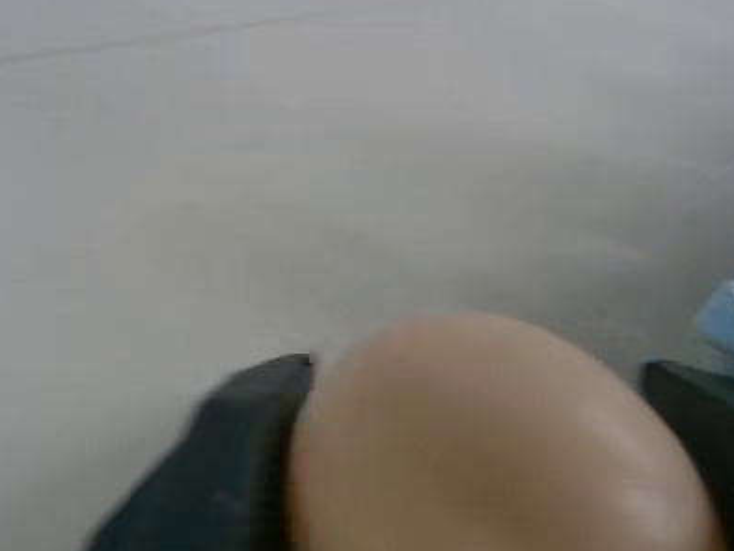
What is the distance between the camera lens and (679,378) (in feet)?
0.290

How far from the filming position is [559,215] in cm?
14.9

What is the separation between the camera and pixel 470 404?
2.70 inches

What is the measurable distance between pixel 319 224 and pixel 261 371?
2.16 inches

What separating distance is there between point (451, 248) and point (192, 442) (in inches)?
2.99

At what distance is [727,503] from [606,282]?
2.71 inches

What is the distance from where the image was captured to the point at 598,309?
5.09 inches

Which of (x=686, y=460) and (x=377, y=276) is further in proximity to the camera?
(x=377, y=276)

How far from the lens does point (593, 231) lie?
146 mm

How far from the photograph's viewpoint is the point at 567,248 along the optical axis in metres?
0.141

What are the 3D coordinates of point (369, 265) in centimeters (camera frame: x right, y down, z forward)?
(0.1, -0.2, 13.3)

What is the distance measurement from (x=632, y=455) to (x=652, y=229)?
3.63 inches

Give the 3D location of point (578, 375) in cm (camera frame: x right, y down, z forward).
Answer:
(2.1, 1.0, 7.2)

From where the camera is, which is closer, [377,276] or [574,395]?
[574,395]

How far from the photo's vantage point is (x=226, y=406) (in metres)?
0.079

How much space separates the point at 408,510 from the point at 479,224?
8.7 centimetres

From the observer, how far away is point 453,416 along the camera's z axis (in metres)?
0.068

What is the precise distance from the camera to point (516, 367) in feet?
0.237

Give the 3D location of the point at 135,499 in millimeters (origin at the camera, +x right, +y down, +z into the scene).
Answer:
(-21, 21, 67)

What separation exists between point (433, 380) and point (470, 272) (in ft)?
0.210

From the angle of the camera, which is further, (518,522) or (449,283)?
(449,283)
